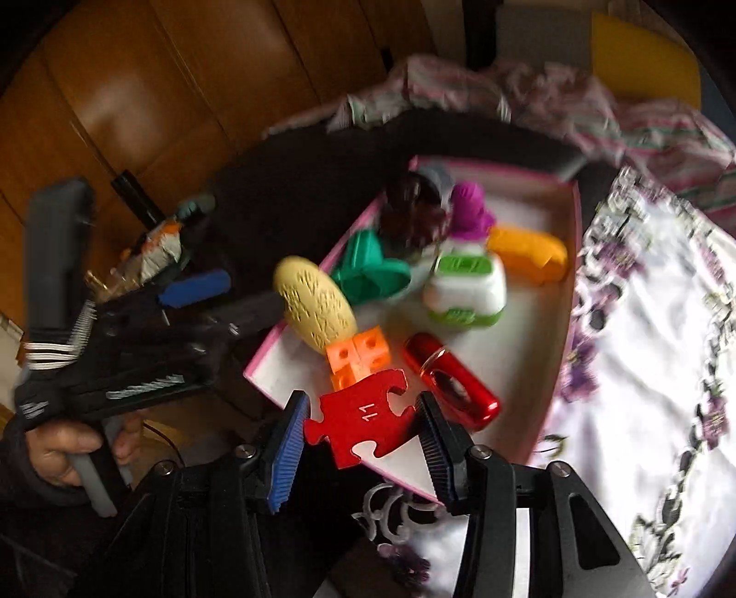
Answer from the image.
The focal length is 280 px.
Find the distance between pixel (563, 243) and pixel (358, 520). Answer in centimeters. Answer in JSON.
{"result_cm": 28.9}
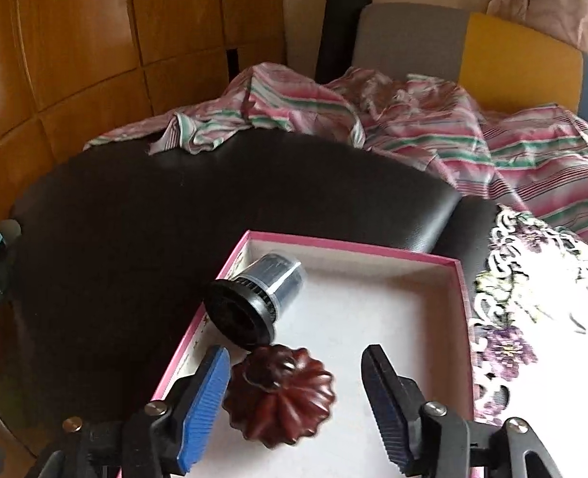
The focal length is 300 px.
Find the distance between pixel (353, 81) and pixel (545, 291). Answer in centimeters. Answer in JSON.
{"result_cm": 87.1}
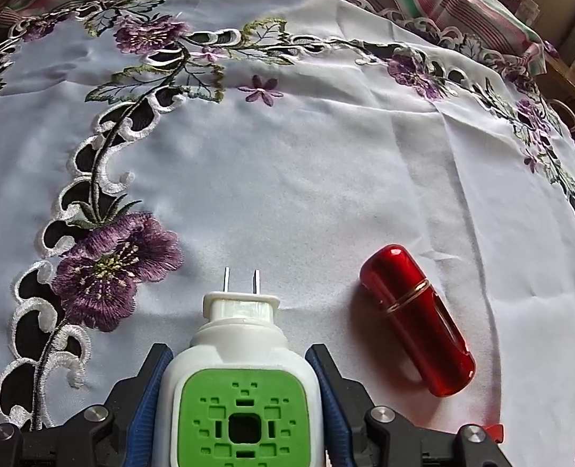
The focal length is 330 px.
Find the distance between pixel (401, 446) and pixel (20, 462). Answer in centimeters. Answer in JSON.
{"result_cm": 9.3}
